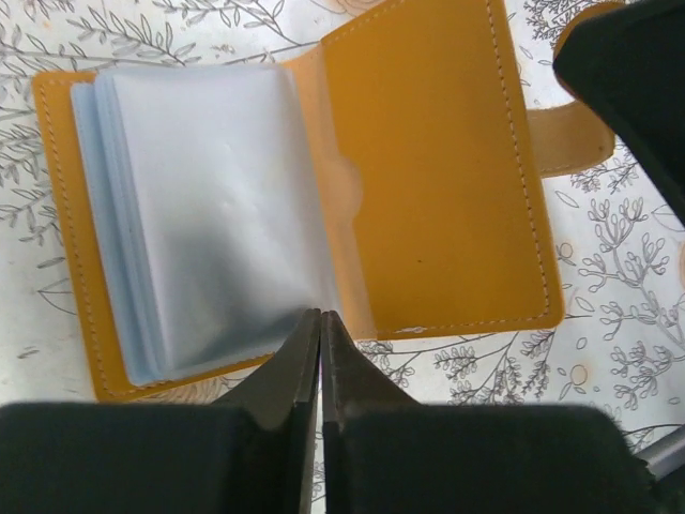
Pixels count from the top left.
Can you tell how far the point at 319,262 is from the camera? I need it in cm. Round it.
16 cm

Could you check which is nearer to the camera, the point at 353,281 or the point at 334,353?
the point at 334,353

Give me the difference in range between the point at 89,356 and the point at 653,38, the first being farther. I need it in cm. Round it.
5 cm

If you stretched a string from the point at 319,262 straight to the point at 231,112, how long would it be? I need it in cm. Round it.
6 cm

